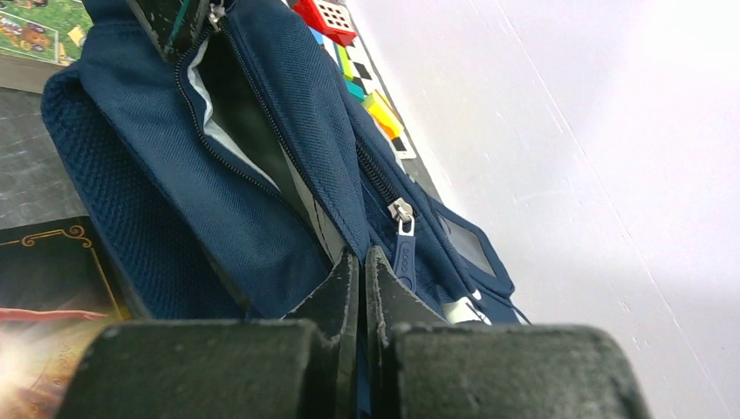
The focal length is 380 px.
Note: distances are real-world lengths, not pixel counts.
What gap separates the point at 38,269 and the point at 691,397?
0.78 m

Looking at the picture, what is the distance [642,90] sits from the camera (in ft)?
1.75

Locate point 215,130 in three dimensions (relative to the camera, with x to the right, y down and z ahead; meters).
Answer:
(-0.070, -0.037, 0.173)

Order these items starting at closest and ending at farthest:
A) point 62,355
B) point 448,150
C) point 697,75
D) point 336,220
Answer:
point 336,220 < point 62,355 < point 697,75 < point 448,150

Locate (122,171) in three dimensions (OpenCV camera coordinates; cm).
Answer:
(-11.5, -1.8, 17.6)

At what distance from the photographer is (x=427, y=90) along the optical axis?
2.350 ft

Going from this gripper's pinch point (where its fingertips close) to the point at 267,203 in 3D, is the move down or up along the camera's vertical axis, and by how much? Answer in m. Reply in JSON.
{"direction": "up", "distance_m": 0.020}

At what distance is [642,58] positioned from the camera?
52.9 cm

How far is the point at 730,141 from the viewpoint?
489mm

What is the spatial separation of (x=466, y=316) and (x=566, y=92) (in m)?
0.47

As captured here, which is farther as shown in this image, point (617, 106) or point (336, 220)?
point (617, 106)

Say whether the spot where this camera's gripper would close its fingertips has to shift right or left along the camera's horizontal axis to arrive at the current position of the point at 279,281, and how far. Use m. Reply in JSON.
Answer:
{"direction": "left", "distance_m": 0.036}

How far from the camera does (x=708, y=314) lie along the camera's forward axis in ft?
1.71

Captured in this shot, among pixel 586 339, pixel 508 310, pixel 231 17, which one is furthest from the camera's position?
pixel 508 310

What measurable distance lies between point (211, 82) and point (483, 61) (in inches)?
22.87

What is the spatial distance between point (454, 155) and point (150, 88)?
59.4 cm

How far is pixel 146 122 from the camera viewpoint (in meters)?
0.16

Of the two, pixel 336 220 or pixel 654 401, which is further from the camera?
pixel 654 401

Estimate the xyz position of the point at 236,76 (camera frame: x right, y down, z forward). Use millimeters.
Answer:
(-63, -64, 180)

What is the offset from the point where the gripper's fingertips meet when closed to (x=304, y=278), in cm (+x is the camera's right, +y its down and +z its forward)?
(-2.6, 1.2, 1.5)

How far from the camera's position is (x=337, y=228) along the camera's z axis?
13.9 centimetres

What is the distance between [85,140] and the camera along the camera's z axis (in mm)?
169

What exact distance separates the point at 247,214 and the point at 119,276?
158 millimetres

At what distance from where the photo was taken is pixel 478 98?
0.67 metres

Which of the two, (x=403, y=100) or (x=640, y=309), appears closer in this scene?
(x=640, y=309)

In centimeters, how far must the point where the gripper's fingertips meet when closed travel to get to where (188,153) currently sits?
9.0

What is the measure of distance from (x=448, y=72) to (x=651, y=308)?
0.50 metres
